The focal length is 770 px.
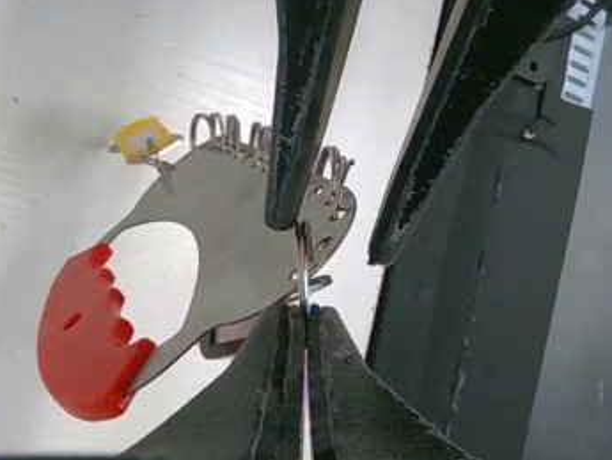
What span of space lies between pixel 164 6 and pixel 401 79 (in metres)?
0.14

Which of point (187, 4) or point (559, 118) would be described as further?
point (559, 118)

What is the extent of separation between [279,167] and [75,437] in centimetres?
27.8

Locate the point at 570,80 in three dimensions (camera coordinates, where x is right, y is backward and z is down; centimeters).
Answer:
(17.3, -50.0, -9.7)

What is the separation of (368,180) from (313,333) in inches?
12.44

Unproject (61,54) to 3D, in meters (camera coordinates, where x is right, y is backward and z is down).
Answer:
(-0.114, -0.358, -0.081)

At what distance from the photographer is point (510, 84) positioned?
1.569 ft

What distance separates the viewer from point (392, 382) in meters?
0.45

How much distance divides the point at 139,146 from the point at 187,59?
5.0cm

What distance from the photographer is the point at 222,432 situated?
0.279 ft

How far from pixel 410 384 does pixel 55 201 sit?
0.23 metres

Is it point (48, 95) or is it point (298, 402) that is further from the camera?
point (48, 95)

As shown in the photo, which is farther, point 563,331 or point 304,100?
point 563,331

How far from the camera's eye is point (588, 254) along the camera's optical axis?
20.38 inches

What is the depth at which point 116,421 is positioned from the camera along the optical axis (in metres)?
0.38

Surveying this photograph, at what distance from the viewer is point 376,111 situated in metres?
0.44

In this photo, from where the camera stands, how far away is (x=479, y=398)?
48.3 cm

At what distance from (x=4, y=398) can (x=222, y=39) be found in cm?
20.3

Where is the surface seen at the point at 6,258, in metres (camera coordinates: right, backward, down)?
(-0.137, -0.353, 0.013)

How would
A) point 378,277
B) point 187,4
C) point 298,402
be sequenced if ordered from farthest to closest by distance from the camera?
point 378,277
point 187,4
point 298,402

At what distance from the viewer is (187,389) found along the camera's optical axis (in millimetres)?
396

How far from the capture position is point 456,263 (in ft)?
1.54

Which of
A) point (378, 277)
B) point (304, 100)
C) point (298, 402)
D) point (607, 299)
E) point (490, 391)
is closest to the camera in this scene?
point (298, 402)
